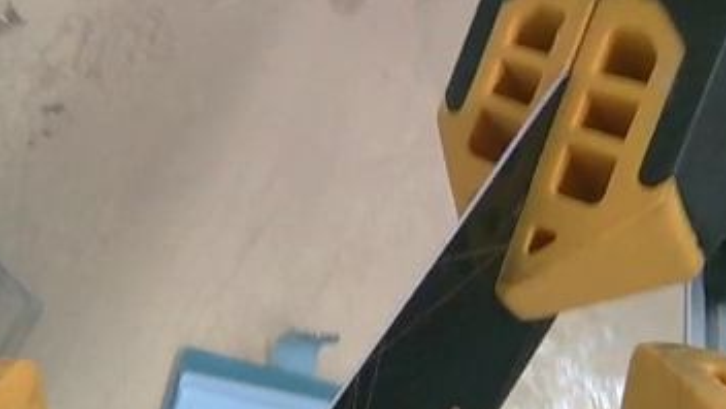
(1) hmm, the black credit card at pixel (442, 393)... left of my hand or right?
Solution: To center on the black credit card at pixel (442, 393), the arm must translate right.
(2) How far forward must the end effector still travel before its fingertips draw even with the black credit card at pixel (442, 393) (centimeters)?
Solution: Only counting the approach direction, the black credit card at pixel (442, 393) is forward of the fingertip plane by 4 centimeters.
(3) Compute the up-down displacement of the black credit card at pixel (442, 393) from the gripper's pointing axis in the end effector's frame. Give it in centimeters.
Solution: Looking through the wrist camera, the vertical separation between the gripper's forward line and the black credit card at pixel (442, 393) is 5 centimeters down.
